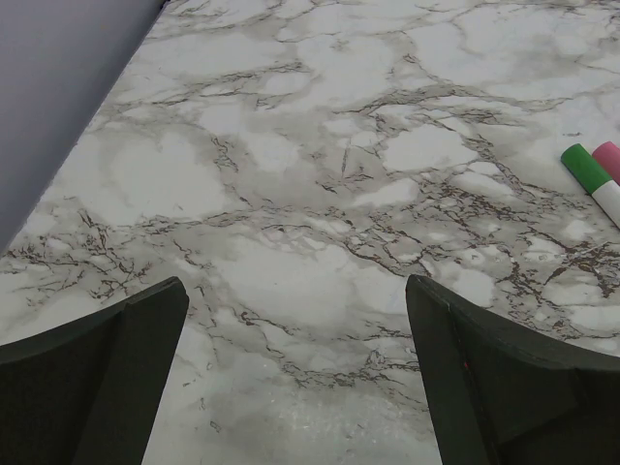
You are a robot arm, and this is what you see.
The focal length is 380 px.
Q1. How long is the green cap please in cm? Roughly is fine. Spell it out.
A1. three centimetres

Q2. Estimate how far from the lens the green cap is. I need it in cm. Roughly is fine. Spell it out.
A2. twenty-one centimetres

